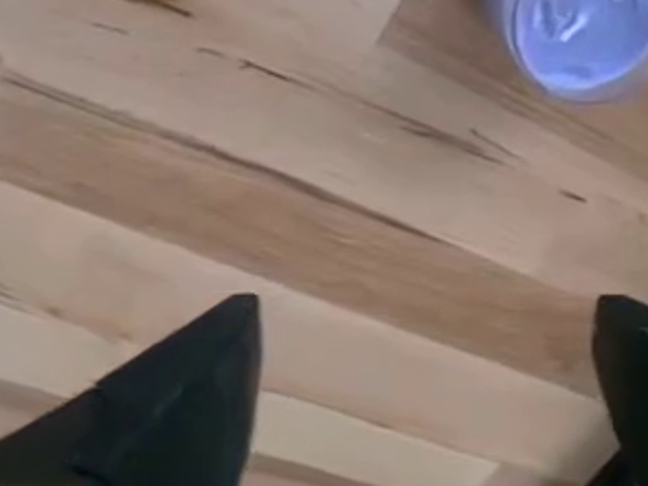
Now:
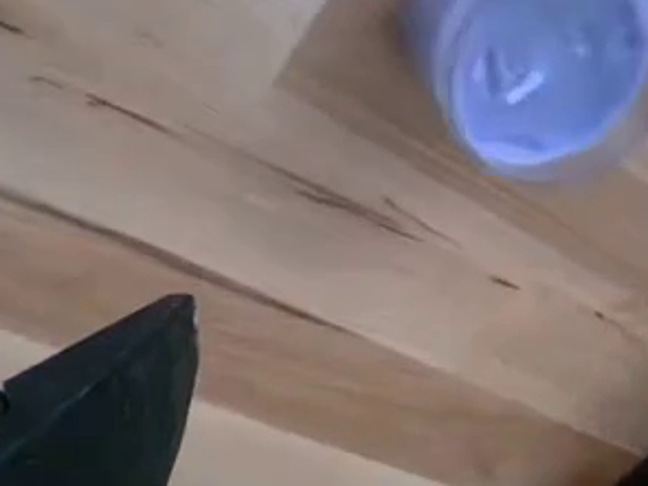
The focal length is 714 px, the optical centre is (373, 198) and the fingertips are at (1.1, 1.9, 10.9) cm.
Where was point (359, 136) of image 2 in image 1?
[449, 80]
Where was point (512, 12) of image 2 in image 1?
out of view
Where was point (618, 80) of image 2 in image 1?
out of view
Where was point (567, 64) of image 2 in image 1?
[609, 8]
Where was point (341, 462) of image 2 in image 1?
[442, 356]
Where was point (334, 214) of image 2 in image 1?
[431, 144]
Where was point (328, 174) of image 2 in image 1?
[425, 112]
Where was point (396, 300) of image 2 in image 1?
[483, 214]
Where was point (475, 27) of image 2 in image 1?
out of view
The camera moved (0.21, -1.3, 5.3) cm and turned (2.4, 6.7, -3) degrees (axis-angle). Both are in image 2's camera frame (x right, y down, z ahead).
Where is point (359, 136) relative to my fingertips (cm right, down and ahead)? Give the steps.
Same point in image 1: (449, 80)
Lens distortion: small
With the camera's turn undone = (449, 80) rotated by (-2.4, -6.7, 3) degrees = (370, 113)
Shift in y = 113 − 136 = -23 px
Pixels from centre = 113 − 198 = -85 px
Depth = (focal length × move down − pixels from centre × move ahead) ÷ shift = (714 × (-1.3) − (-85) × 5.3) ÷ (-23) = (-928.2 − (-450.5)) ÷ (-23) = -477.7 ÷ (-23) = 20.8 cm
Right of the camera = (x − centre x) × depth ÷ focal length = (359 − 373) × 20.8 ÷ 714 = -0.4 cm
Down from the camera = (y − centre y) × depth ÷ focal length = (136 − 198) × 20.8 ÷ 714 = -1.8 cm
Offset = (right, down, depth) − fingertips = (-0.4, -1.8, 20.8) − (1.1, 1.9, 10.9) = (-1.5, -3.7, 9.9) cm
Between the fingers? no
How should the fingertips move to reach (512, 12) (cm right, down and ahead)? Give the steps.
Same point in image 1: out of view, so can't triangulate
Estimated depth ≈ 15.8 cm
Right of the camera = (x − centre x) × depth ÷ focal length = (512 − 373) × 15.8 ÷ 714 = 3.1 cm
Down from the camera = (y − centre y) × depth ÷ focal length = (12 − 198) × 15.8 ÷ 714 = -4.1 cm
Offset = (right, down, depth) − fingertips = (3.1, -4.1, 15.8) − (1.1, 1.9, 10.9) = (2.0, -6.0, 4.9) cm
Between the fingers? no
